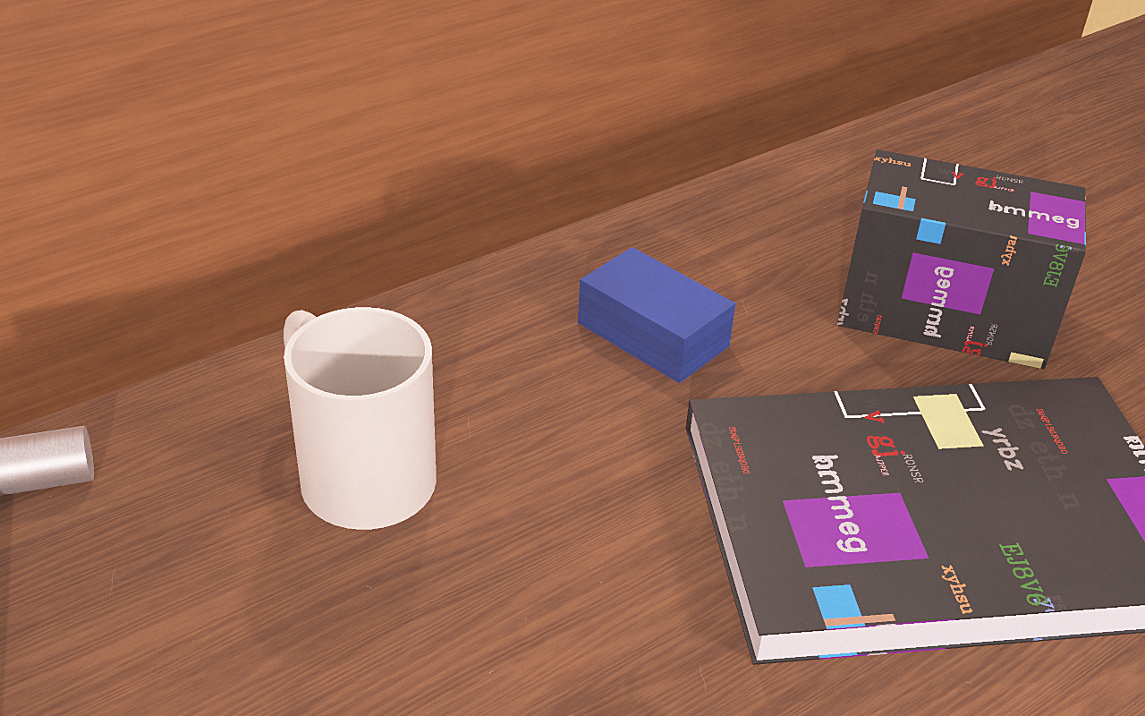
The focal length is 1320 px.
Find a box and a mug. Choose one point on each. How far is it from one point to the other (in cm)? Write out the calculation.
Box: at (964, 258), depth ≈ 71.0 cm
Mug: at (365, 436), depth ≈ 58.8 cm
Offset across the image ≈ 31.5 cm
Depth offset = 71.0 - 58.8 = 12.2 cm
Distance = sqrt(offset across the image^2 + depth offset^2) = sqrt(31.5^2 + 12.2^2) = 33.8 cm
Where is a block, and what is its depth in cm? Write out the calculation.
Position in the image: (656, 313)
Opposite edges: (587, 274), (721, 351)
Size in pixels = sqrt((721 - 587)^2 + (351 - 274)^2) = 155 px
Physical size ≈ 8.5 cm
Distance from the camera = focal length * physical size / size in pixels = 1320 * 8.5 / 155 = 72.4 cm
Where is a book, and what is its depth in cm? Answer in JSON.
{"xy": [925, 515], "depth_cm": 61.9}
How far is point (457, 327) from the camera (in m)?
0.747
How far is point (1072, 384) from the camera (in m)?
0.697
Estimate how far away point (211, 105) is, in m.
0.926
